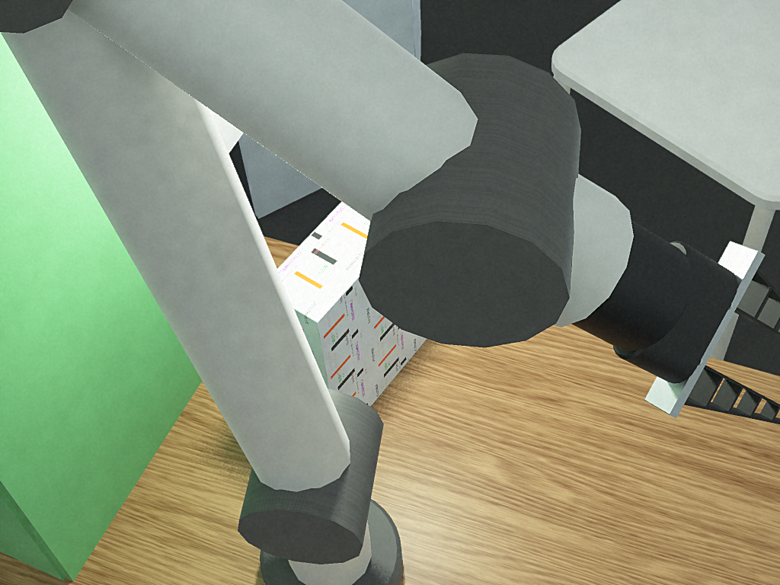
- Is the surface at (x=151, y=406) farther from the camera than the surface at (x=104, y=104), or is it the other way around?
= surface at (x=151, y=406)
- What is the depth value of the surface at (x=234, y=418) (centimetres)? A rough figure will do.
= 73
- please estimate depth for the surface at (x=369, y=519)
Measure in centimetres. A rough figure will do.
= 100
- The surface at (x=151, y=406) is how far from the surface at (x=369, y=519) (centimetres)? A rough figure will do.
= 23
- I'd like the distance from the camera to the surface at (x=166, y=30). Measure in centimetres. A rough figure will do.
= 45
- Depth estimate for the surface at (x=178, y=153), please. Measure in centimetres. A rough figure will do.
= 55
